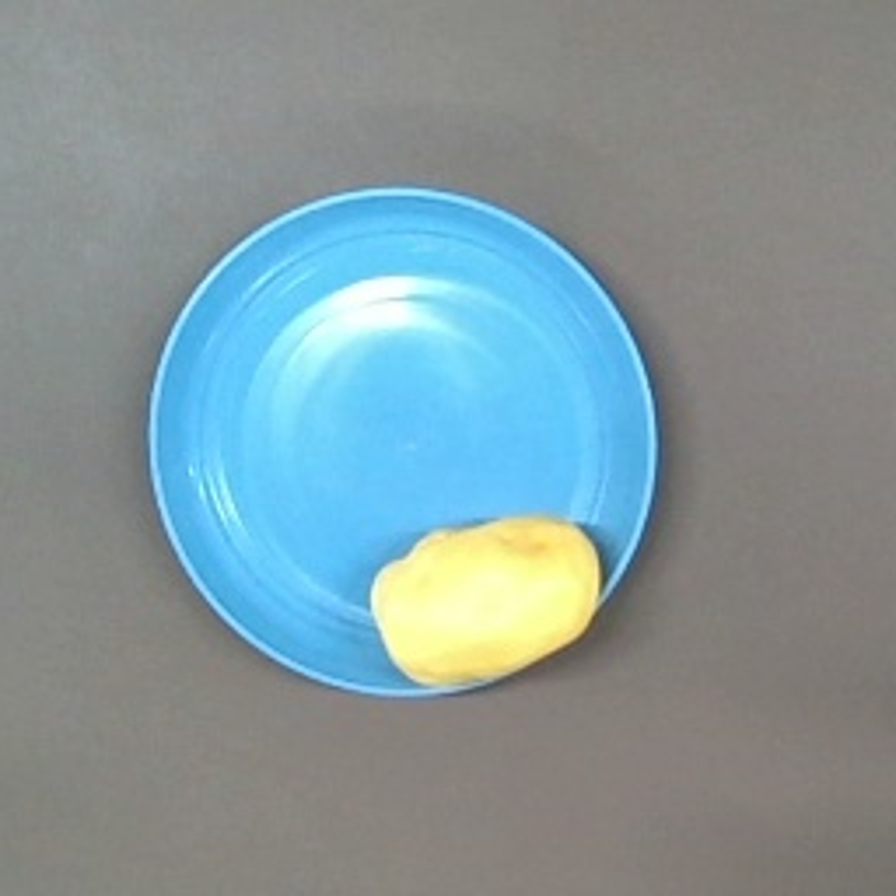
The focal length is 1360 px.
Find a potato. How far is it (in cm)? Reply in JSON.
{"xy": [488, 596], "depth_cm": 51.2}
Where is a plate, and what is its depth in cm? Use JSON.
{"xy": [393, 365], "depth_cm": 54.9}
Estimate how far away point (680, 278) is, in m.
0.547
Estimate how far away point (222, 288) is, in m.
0.531
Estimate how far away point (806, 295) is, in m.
0.548
